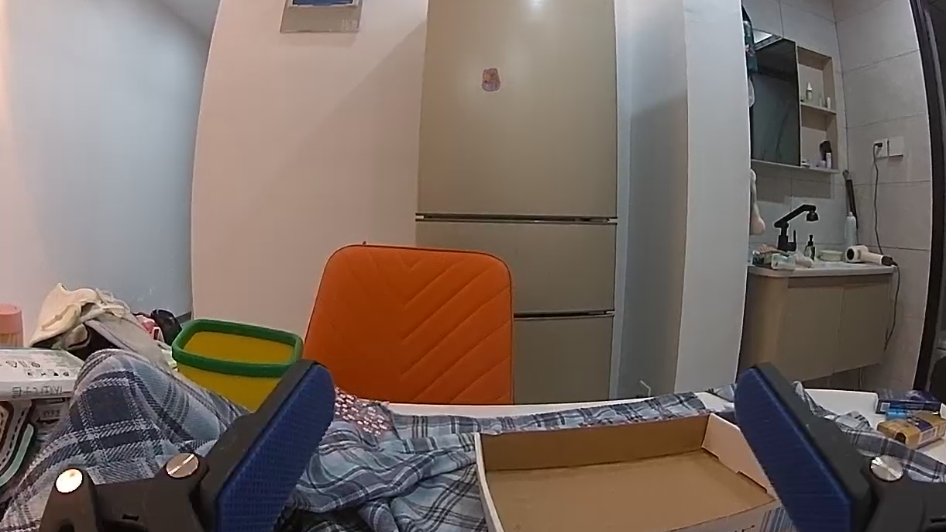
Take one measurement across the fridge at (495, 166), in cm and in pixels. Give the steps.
True span ≈ 51.1 cm
Endpoints: (419, 164), (616, 170)
Span in the image = sqrt((616 - 419)^2 + (170 - 164)^2) = 197 px
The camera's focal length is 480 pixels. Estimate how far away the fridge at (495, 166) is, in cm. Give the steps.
Distance = focal length * true span / span in the image = 480 * 51.1 / 197 = 124.5 cm
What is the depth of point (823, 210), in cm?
197.9
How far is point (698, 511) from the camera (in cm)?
31.8
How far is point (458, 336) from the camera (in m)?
0.731
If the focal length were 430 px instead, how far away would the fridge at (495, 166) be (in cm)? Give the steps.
Distance = focal length * true span / span in the image = 430 * 51.1 / 197 = 111.5 cm
